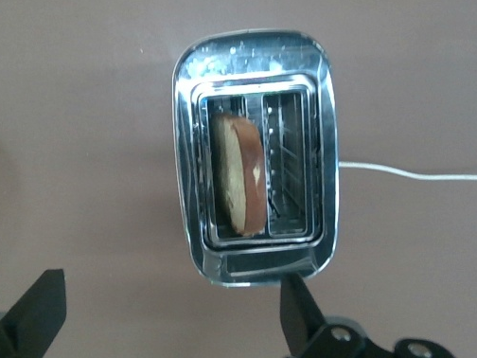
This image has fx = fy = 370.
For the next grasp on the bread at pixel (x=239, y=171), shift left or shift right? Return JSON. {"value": "right"}
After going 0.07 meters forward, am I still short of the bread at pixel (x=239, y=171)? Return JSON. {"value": true}
